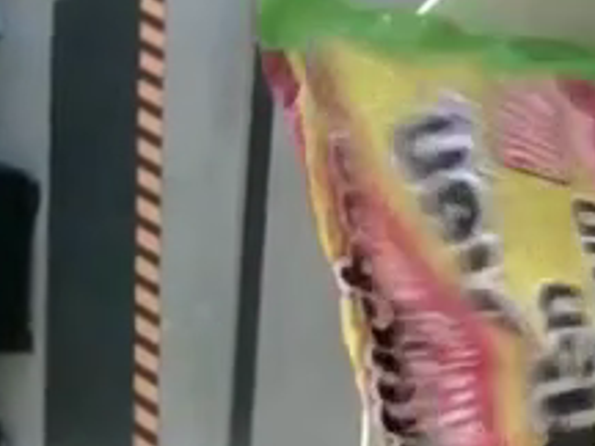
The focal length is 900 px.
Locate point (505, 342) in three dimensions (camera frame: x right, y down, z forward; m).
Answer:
(0.026, 0.015, 0.112)

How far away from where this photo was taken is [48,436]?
2.175 meters

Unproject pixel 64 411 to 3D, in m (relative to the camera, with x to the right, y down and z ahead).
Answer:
(-0.498, 0.424, 2.136)

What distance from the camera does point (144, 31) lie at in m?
2.054

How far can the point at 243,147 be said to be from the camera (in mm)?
1801

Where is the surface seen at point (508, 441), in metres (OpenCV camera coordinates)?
(0.026, 0.028, 0.110)

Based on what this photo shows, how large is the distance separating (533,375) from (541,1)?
0.087 meters

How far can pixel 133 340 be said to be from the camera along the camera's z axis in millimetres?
1958

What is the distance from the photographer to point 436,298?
0.118 m

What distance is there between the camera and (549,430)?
4.19 inches

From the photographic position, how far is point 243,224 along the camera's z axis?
70.32 inches

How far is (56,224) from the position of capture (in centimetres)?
225.3

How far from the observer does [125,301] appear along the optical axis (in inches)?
78.64
